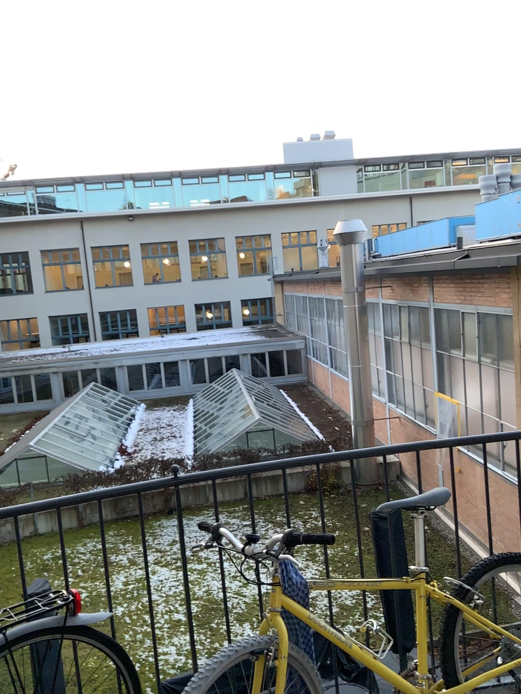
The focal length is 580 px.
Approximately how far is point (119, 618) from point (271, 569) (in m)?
0.55

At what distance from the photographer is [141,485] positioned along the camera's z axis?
1.91m

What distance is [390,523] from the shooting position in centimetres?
201

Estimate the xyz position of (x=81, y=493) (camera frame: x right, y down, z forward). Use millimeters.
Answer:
(-575, 498, 1870)

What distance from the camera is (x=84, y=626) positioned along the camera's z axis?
6.03ft

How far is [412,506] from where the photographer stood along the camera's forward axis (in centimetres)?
202

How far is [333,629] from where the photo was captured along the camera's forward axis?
2.02 m

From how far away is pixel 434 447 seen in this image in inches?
84.4

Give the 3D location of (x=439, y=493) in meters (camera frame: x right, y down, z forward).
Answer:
(0.64, 0.55, 2.06)

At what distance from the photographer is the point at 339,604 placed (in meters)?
2.10

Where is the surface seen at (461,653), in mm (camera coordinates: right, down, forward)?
(675, 1050, 1933)

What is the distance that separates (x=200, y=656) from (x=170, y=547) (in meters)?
0.36

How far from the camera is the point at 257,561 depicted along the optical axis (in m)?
1.84

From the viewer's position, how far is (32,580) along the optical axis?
1.87 metres

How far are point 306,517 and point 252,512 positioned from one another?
23 centimetres
